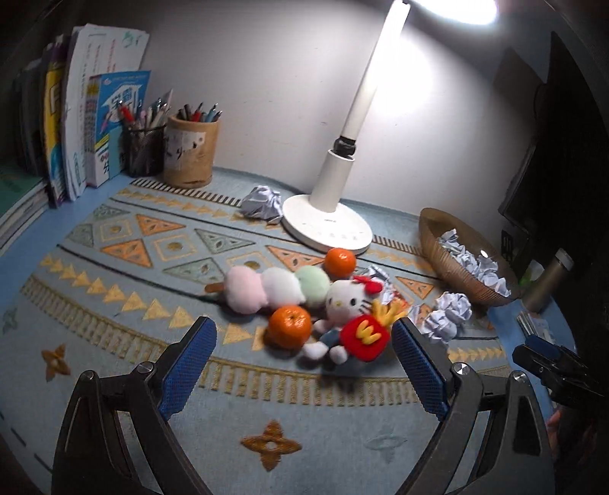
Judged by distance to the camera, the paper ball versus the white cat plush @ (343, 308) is farther.
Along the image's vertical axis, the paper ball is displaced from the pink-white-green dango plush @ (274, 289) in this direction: up.
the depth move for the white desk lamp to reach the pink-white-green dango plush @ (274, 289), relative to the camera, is closer
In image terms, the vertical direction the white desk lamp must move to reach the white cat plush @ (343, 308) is down.
